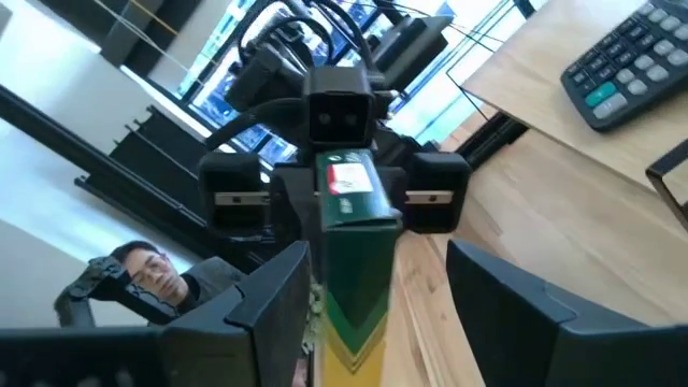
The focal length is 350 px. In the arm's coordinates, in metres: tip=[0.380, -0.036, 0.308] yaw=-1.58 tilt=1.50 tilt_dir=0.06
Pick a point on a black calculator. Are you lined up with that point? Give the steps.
Black calculator: at (629, 73)
Going straight down, the gripper lands: below the picture
Error right in the picture ≈ 0.174 m
Error up in the picture ≈ 0.208 m
Picture right, in the arm's axes = (cos(yaw), sin(yaw)) = (cos(-1.58), sin(-1.58)) = (-0.009, -1.000)
Picture up, in the arm's axes = (-sin(yaw), cos(yaw)) = (1.000, -0.009)
Move = error right × picture right + error up × picture up = 0.174 × (-0.009, -1.000) + 0.208 × (1.000, -0.009) = (0.206, -0.176) m
Target = tip + move = (0.380, -0.036) + (0.206, -0.176) = (0.586, -0.212) m
Length of the move = √(0.206² + (-0.176)²) = 0.271 m
Lined up (within 0.02 m)? 0.271 ≥ 0.02, so no
